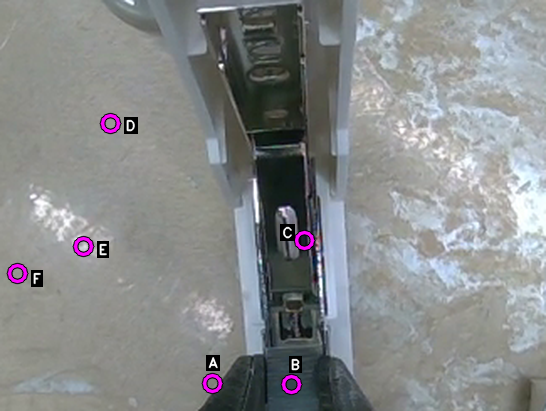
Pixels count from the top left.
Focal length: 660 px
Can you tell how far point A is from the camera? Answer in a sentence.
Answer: Point A appears at a camera distance of 192 mm.
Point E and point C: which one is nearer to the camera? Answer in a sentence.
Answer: From the camera's viewpoint, the closer of point E and point C is point C.
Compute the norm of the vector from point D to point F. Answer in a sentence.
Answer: Taking depth into account, point D and point F are 51 mm apart.
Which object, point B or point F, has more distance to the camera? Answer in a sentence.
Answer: Between point B and point F, the object deeper in the scene is point F.
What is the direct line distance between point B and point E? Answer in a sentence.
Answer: Going straight from point B to point E covers 82 mm.
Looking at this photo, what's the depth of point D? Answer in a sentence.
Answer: The z-distance from the camera to point D is 190 mm.
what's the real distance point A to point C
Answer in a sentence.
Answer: The actual distance between point A and point C is close to 74 mm.
